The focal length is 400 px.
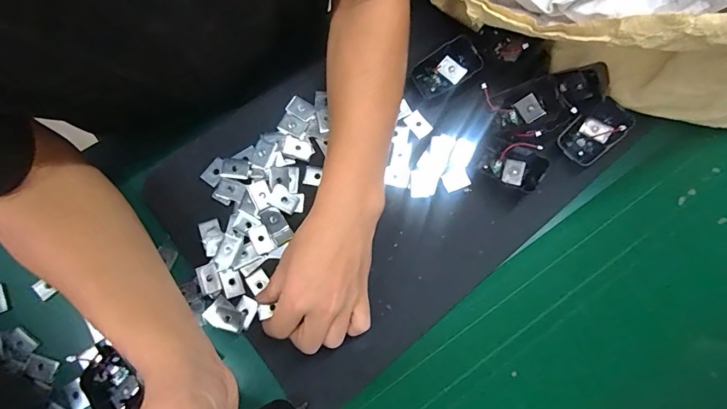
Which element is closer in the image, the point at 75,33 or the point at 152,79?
the point at 75,33

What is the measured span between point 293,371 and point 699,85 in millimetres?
454

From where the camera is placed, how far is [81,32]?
0.774 ft

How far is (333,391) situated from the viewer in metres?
0.38

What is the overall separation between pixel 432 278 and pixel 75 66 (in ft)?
1.10

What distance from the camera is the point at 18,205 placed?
0.30 meters

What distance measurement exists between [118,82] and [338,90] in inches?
6.73

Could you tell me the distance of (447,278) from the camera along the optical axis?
15.85 inches

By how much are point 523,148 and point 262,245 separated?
11.04 inches

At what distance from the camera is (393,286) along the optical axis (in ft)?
1.32

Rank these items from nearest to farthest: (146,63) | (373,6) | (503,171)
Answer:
(146,63), (373,6), (503,171)

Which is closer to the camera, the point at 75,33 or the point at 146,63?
the point at 75,33

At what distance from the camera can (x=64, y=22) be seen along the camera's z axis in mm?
225

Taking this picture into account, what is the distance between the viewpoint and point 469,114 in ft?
1.41

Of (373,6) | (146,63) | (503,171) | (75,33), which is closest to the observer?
(75,33)

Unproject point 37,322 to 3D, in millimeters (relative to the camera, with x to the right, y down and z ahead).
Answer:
(-314, 113, 387)

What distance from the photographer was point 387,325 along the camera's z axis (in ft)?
1.29

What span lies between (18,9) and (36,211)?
0.16 m

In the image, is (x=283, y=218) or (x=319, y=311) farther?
(x=283, y=218)

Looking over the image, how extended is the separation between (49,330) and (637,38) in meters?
0.58

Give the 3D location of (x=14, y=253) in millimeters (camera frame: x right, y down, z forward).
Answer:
(-270, 38, 310)

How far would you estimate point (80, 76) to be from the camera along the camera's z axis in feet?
0.89

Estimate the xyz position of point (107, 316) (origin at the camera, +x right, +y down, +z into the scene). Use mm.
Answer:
(-190, 84, 299)
